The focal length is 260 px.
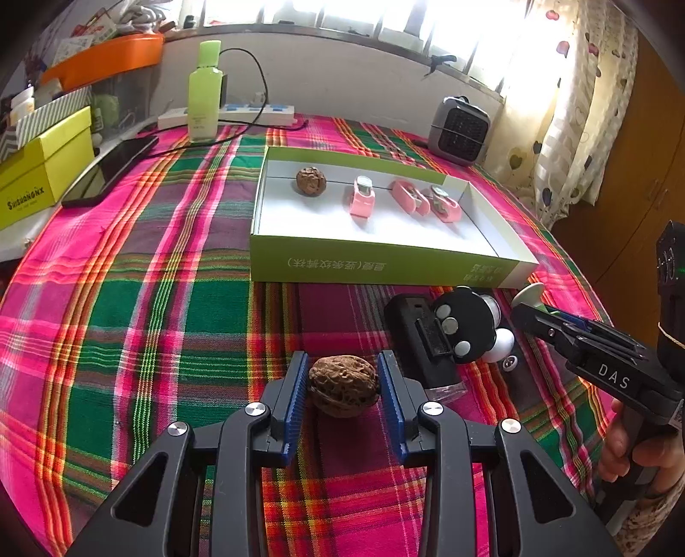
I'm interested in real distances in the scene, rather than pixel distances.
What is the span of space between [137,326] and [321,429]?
0.389 feet

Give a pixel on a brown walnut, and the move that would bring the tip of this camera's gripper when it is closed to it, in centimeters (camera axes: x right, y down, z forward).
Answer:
(343, 385), offset (0.1, 0.3, -2.9)

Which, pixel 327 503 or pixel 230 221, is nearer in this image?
pixel 327 503

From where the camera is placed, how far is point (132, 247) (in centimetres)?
15.2

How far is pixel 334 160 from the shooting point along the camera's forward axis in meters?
0.243

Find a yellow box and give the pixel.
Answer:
(38, 171)

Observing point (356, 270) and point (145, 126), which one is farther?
point (145, 126)

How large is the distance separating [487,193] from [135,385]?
20.28 inches

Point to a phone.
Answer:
(111, 169)

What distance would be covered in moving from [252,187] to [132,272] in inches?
5.47

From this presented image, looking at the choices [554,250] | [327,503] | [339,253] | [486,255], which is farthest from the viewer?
[554,250]

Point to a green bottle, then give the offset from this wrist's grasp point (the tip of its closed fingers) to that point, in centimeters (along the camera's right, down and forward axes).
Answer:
(205, 92), offset (-18.2, -30.0, 11.1)

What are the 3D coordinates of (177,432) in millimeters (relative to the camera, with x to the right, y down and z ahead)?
(-49, 42, 59)

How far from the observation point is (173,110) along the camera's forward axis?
33.9 cm

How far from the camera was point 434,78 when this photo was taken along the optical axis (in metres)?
0.495

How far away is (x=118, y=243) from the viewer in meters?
0.152

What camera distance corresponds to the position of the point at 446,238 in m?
0.240

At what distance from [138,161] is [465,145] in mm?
556

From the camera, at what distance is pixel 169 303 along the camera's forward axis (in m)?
0.134

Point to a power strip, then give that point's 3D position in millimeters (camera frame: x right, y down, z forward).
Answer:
(240, 115), at (-173, -298, 351)

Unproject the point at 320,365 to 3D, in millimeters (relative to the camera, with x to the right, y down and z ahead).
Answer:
(-9, 31, 108)

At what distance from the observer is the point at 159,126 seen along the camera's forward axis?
31.9 centimetres
